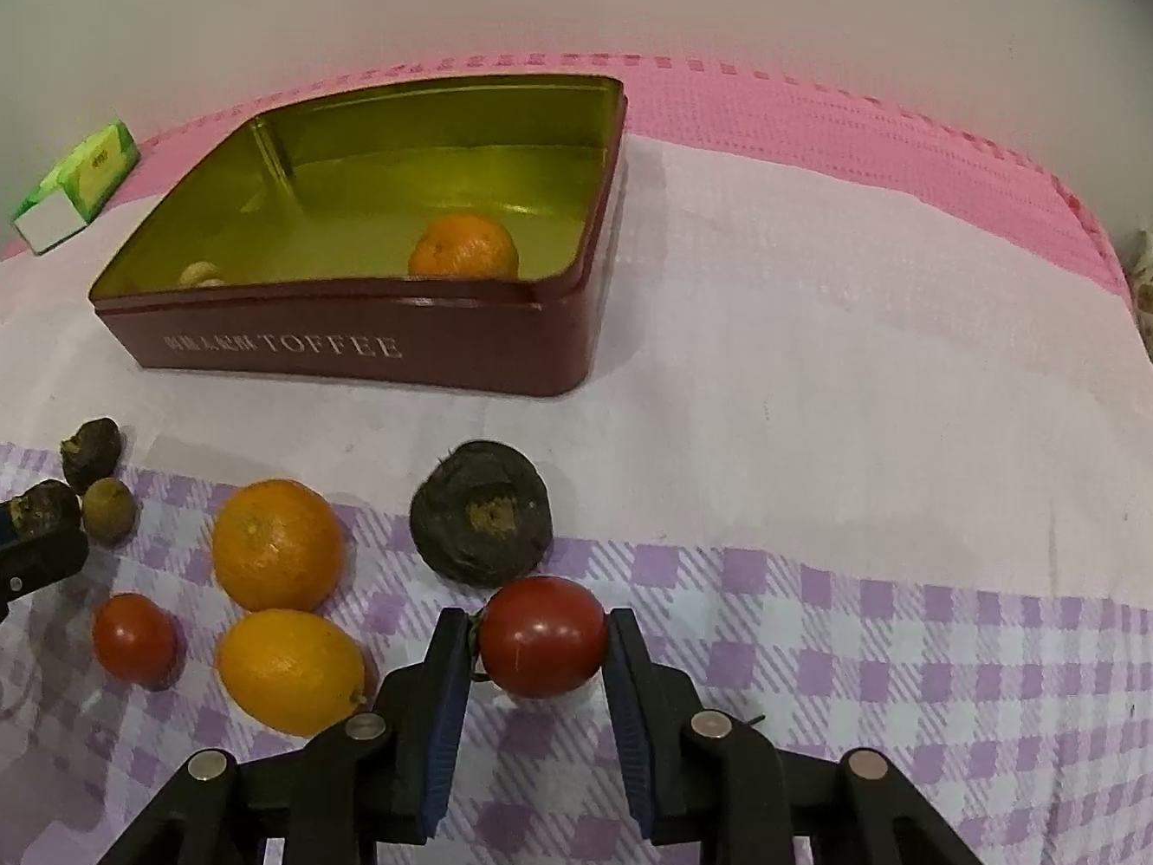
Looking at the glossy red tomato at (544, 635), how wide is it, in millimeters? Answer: 27 mm
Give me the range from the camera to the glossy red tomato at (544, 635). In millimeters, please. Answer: 107 mm
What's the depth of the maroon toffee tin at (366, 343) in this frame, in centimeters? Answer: 17.0 cm
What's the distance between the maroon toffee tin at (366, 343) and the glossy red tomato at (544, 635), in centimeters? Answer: 11.7 cm
